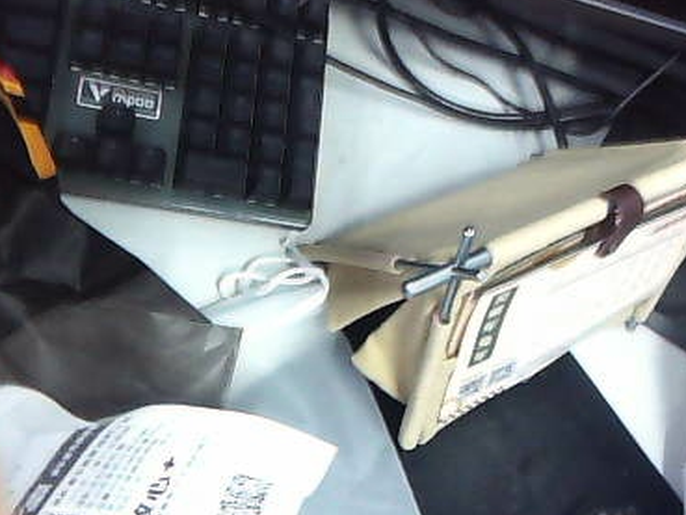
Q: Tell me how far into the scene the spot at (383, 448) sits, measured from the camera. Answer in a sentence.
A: By my estimate, the spot at (383, 448) is 472 mm from the camera.
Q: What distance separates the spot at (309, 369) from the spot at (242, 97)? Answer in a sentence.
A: Measured point to point, the spot at (309, 369) and the spot at (242, 97) are 156 mm apart.
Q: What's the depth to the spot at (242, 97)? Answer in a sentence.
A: The spot at (242, 97) lies at roughly 468 mm from the camera.
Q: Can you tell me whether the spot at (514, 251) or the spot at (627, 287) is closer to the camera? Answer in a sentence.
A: Between the spot at (514, 251) and the spot at (627, 287), the one more in the foreground is the spot at (514, 251).
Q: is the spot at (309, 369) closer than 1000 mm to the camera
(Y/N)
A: Y.
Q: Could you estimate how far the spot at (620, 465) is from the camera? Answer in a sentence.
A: The spot at (620, 465) is at a depth of 525 mm.
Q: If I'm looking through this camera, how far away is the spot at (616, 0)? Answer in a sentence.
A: The image puts the spot at (616, 0) at a depth of 445 mm.
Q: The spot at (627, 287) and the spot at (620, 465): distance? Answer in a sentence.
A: The actual distance between the spot at (627, 287) and the spot at (620, 465) is close to 119 mm.
